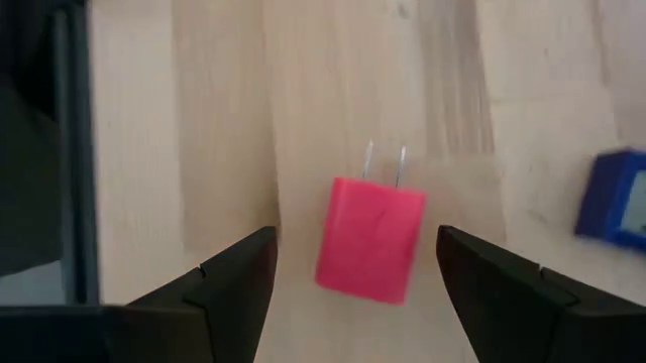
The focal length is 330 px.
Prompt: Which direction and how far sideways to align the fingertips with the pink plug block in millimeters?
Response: right 4

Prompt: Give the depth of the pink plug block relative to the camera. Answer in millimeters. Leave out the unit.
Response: 106

